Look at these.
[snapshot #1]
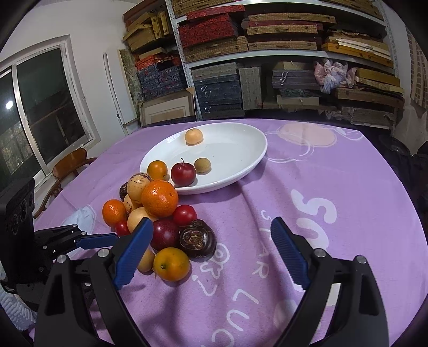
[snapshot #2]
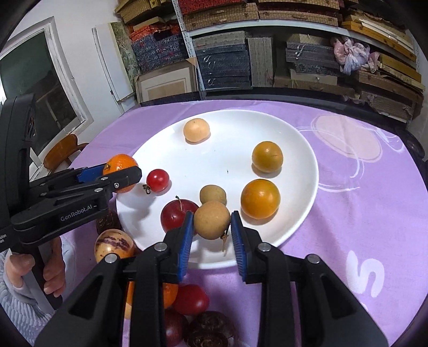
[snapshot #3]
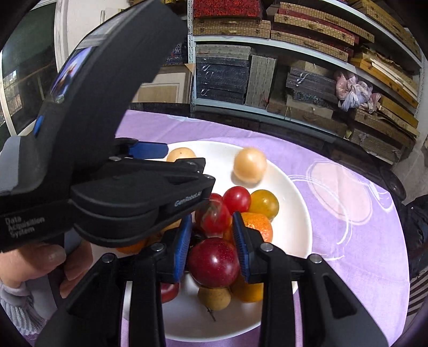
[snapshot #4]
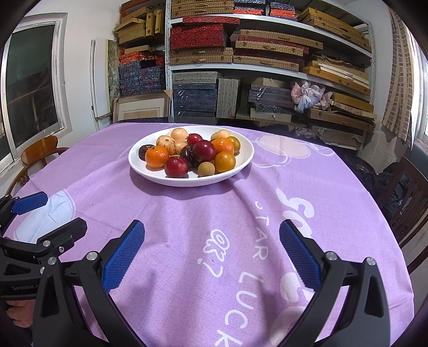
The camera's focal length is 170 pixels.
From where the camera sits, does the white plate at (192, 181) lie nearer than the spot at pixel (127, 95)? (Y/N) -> Y
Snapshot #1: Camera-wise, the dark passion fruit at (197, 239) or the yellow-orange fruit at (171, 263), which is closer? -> Between the dark passion fruit at (197, 239) and the yellow-orange fruit at (171, 263), the one more in the foreground is the yellow-orange fruit.
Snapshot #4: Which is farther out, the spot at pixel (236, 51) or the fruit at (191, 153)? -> Depth comparison of the spot at pixel (236, 51) and the fruit at (191, 153): the farther is the spot at pixel (236, 51).
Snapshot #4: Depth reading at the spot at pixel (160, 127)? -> The spot at pixel (160, 127) has a depth from the camera of 56.5 centimeters.
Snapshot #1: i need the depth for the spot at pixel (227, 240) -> The spot at pixel (227, 240) appears at a camera distance of 18.0 centimeters.
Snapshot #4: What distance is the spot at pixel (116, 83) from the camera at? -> Judging by eye, the spot at pixel (116, 83) is 131.8 centimeters from the camera.
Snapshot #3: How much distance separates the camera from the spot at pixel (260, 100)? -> The range from the camera to the spot at pixel (260, 100) is 107.1 centimeters.
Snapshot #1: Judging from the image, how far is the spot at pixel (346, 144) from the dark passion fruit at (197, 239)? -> From the spot at pixel (346, 144) to the dark passion fruit at (197, 239) it is 38.3 centimeters.
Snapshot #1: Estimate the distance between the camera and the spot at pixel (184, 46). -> The distance between the lens and the spot at pixel (184, 46) is 98.2 centimeters.
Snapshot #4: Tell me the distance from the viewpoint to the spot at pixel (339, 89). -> From where the picture was taken, the spot at pixel (339, 89) is about 95.5 centimeters away.
